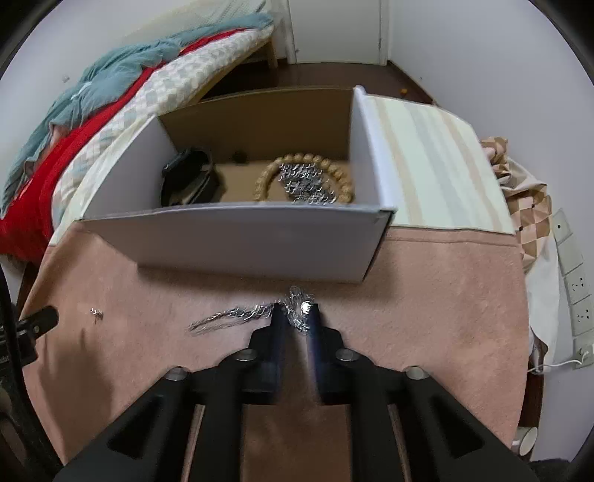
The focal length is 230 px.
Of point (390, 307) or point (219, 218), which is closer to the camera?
point (219, 218)

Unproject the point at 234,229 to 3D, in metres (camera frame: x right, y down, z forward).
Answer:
(-0.026, -0.010, 0.094)

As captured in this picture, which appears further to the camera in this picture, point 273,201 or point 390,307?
point 273,201

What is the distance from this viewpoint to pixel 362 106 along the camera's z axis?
0.110 metres

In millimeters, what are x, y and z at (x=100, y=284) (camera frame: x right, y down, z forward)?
(-181, 30, 154)

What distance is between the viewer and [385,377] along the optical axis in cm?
6.6

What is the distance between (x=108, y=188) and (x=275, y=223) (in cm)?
13.3

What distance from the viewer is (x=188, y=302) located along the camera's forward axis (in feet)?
0.458

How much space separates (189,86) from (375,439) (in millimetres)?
725

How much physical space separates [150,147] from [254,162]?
9.7 centimetres

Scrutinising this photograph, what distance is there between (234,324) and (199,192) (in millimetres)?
101

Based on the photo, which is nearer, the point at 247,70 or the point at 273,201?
the point at 273,201

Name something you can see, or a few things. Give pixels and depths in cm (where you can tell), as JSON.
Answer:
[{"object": "white cardboard box", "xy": [237, 237], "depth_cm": 9.9}, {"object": "checked cloth", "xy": [527, 208]}, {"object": "silver chain", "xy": [237, 313]}, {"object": "wooden bead bracelet", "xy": [334, 170]}, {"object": "power strip", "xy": [574, 266]}, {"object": "black band", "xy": [188, 180]}]

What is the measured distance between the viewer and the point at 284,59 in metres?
1.559

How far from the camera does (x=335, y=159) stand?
185 millimetres

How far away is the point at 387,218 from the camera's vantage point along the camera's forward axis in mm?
77

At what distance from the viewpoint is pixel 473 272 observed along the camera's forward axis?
0.127 meters

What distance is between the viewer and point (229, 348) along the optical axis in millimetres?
123
